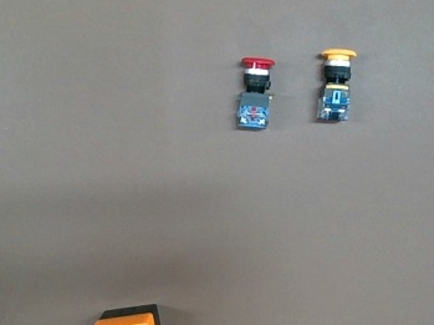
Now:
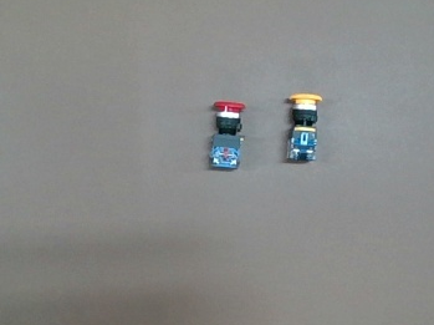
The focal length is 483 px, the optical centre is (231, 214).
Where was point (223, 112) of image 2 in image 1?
[251, 69]
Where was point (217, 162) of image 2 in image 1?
[244, 122]
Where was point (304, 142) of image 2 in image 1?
[336, 101]
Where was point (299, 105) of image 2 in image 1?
[331, 61]
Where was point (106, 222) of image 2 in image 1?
[131, 183]
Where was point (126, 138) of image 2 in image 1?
[150, 97]
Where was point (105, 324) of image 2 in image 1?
[130, 285]
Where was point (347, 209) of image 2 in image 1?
[379, 172]
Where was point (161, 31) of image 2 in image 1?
out of view
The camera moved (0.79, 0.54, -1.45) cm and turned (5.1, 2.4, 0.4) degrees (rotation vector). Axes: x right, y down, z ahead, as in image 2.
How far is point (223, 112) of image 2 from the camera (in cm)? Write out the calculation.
Same point in image 1: (251, 69)
Lens distortion: small
Without the rotation = (251, 69) rotated by (-5.1, -2.4, -0.4) degrees = (230, 115)
Disparity in x = 230 − 223 = 7 px, too small to triangulate
Estimated depth ≈ 56.8 cm
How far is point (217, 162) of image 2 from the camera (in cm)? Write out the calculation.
Same point in image 1: (244, 122)
Lens distortion: small
Without the rotation = (244, 122) rotated by (-5.1, -2.4, -0.4) degrees = (223, 166)
Disparity in x = 223 − 217 = 6 px, too small to triangulate
Estimated depth ≈ 57.2 cm
